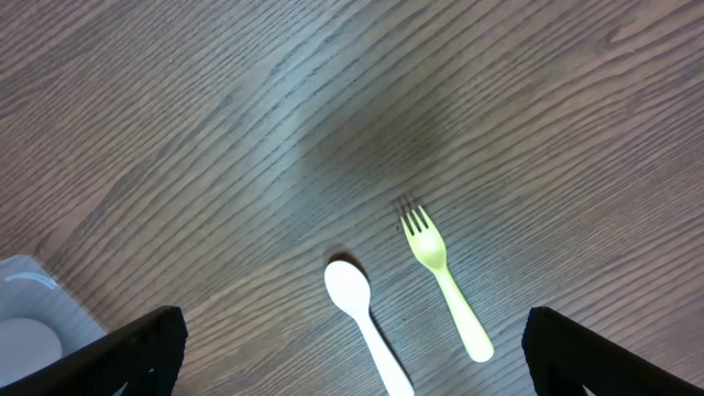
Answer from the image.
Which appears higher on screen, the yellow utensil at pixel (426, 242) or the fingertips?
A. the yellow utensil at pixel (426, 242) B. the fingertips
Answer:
A. the yellow utensil at pixel (426, 242)
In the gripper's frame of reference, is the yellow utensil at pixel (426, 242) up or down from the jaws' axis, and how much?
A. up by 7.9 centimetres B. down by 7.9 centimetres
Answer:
B. down by 7.9 centimetres
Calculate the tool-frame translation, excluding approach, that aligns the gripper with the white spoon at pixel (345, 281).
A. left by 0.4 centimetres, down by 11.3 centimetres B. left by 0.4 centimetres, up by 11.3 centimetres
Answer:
A. left by 0.4 centimetres, down by 11.3 centimetres
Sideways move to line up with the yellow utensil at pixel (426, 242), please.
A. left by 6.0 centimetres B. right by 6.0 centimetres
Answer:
B. right by 6.0 centimetres
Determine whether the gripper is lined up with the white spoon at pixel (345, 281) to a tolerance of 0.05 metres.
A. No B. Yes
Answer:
A. No
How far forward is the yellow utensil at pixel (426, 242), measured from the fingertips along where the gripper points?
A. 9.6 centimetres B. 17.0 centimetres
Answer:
B. 17.0 centimetres
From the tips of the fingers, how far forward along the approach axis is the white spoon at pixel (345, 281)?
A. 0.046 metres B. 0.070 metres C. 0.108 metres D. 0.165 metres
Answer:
D. 0.165 metres
